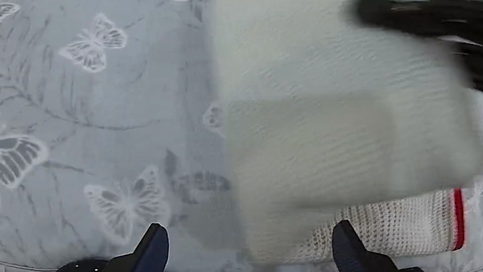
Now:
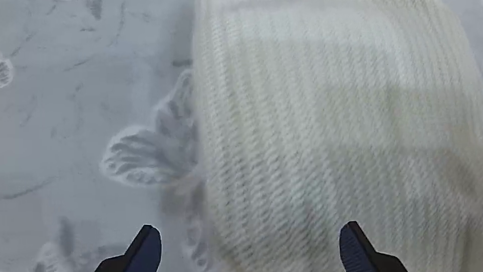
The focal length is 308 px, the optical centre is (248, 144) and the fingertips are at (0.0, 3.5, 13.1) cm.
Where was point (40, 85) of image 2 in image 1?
[153, 55]
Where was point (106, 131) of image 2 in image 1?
[207, 97]
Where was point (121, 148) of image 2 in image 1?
[219, 110]
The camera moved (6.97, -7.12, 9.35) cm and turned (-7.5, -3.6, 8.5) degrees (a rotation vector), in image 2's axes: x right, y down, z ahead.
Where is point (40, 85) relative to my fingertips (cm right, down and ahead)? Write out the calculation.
Match in image 1: (153, 55)
Lens distortion: too large to triangulate
Estimated depth ≈ 20.3 cm
Right of the camera ≈ -16.7 cm
Down from the camera ≈ -4.7 cm
From the fingertips = (right, down, depth) - fingertips = (-16.7, -4.7, 20.3) - (0.0, 3.5, 13.1) = (-16.7, -8.2, 7.2) cm
Is that point where the fingertips would close? no
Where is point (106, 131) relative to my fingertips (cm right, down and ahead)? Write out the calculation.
Match in image 1: (207, 97)
Lens distortion: too large to triangulate
Estimated depth ≈ 20.2 cm
Right of the camera ≈ -10.1 cm
Down from the camera ≈ -0.9 cm
From the fingertips = (right, down, depth) - fingertips = (-10.1, -0.9, 20.2) - (0.0, 3.5, 13.1) = (-10.1, -4.4, 7.1) cm
Is that point where the fingertips would close? no
